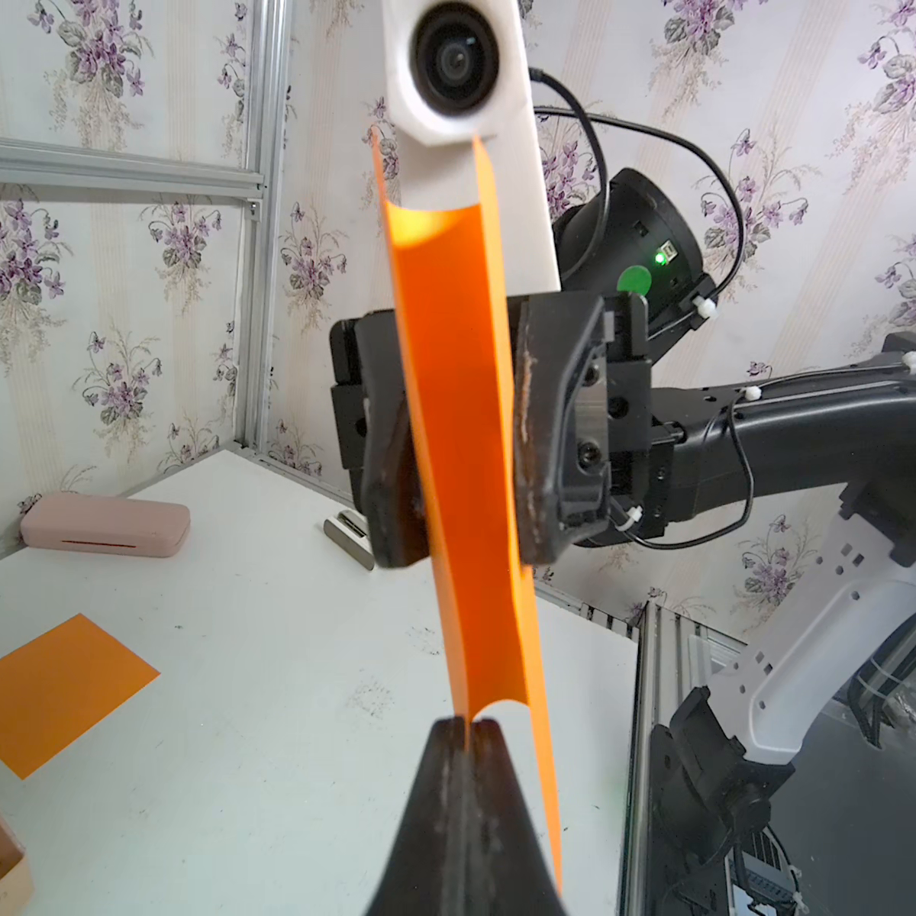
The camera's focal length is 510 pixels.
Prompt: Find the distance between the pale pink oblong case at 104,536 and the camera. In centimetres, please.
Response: It's about 60.4cm away.

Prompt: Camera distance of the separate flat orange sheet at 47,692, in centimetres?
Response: Estimated at 46.3cm.

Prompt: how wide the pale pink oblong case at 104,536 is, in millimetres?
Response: I'd estimate 71mm.

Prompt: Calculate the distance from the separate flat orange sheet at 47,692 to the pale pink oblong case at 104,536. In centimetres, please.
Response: Around 18.6cm, point to point.

